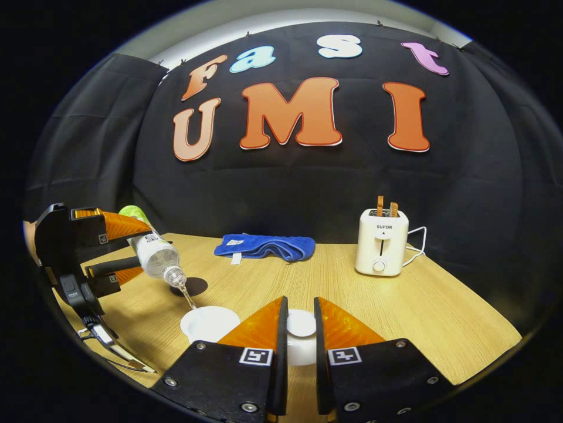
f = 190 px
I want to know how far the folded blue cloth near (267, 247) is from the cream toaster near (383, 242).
34 centimetres
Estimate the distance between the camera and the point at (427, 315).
19 centimetres
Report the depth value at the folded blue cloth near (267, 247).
56 centimetres
